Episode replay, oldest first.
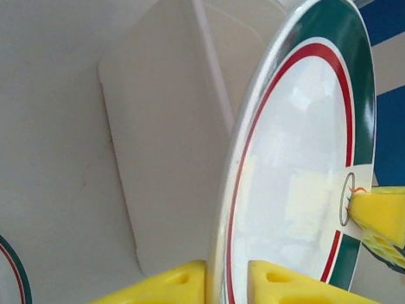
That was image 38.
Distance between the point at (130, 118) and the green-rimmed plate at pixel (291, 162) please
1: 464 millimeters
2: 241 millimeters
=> 2: 241 millimeters
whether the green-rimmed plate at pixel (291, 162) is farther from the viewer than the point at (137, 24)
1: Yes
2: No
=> 2: No
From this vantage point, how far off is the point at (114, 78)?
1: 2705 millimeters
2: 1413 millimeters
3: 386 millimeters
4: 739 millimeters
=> 3: 386 millimeters
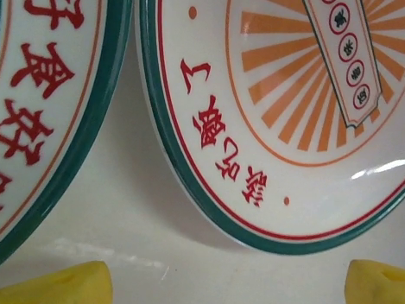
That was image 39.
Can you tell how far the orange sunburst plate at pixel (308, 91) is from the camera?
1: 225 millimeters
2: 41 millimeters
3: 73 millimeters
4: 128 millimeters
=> 4: 128 millimeters
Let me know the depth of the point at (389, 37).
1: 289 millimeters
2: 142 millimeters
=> 2: 142 millimeters
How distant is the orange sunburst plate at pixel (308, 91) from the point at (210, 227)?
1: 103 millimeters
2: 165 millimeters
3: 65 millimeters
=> 3: 65 millimeters
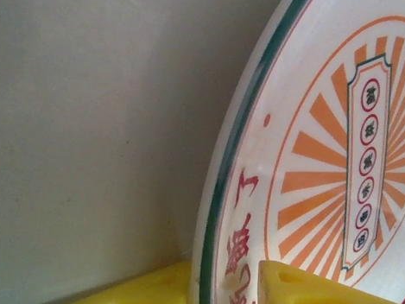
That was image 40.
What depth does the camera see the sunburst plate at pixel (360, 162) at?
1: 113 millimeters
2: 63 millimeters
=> 1: 113 millimeters
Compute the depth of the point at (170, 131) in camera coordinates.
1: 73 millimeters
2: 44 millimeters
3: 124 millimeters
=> 1: 73 millimeters
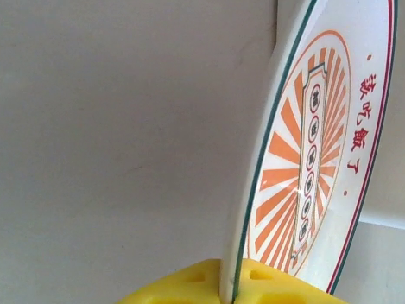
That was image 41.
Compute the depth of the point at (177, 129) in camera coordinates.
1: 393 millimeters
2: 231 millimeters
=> 2: 231 millimeters
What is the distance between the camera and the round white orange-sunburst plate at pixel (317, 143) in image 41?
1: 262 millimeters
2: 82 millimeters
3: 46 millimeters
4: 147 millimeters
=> 4: 147 millimeters
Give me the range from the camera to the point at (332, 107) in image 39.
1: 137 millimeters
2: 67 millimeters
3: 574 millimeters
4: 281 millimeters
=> 1: 137 millimeters
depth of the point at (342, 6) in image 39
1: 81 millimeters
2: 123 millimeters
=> 2: 123 millimeters
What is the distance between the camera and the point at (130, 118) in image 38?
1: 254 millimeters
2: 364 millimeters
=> 2: 364 millimeters
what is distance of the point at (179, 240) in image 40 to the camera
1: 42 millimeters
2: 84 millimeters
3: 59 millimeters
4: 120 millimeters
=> 2: 84 millimeters
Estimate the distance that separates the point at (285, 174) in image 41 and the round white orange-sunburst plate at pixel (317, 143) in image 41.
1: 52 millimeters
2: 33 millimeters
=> 2: 33 millimeters
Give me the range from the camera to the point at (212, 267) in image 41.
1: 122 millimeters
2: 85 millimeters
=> 2: 85 millimeters
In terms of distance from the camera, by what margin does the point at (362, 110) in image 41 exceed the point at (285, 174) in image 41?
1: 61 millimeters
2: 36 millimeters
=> 1: 61 millimeters
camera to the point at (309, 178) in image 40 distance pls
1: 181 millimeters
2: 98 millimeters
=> 2: 98 millimeters
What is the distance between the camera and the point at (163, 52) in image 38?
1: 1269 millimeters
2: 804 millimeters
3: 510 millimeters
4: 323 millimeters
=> 4: 323 millimeters
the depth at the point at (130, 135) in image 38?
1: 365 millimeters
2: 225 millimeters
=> 1: 365 millimeters
